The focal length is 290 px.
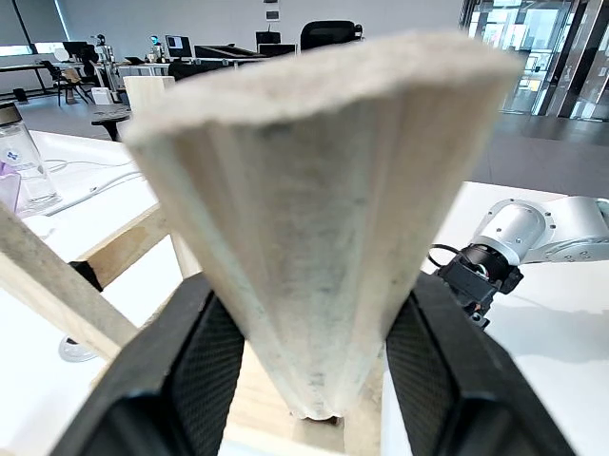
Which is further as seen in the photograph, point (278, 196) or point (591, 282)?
point (591, 282)

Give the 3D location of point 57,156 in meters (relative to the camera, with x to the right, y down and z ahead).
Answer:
(-0.713, -0.260, 0.809)

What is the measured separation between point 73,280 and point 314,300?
0.377 ft

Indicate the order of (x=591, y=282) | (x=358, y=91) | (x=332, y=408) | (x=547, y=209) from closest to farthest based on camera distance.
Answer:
(x=358, y=91) → (x=332, y=408) → (x=547, y=209) → (x=591, y=282)

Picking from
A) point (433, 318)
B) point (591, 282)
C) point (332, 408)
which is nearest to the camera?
point (433, 318)

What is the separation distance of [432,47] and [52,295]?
145mm

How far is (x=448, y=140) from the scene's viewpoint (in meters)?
0.04

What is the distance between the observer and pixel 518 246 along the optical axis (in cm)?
26.3

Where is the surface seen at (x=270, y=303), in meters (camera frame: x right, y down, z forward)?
(-0.009, 0.012, 0.063)

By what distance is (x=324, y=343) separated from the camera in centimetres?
7.4

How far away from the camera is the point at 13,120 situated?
1.615 feet

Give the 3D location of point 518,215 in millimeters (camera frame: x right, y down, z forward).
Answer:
(196, -31, 273)

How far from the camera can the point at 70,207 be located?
0.55m

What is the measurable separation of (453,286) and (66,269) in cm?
25.3

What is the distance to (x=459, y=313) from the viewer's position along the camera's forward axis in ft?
0.20

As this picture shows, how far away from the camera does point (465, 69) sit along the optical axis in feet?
0.12

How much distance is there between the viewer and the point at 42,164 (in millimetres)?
552

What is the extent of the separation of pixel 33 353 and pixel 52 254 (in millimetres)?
273

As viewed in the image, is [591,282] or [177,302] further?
[591,282]

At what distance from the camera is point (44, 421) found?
23.4cm

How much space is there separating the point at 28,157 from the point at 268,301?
707 mm

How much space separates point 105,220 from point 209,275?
566 mm

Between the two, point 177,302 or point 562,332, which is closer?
point 177,302
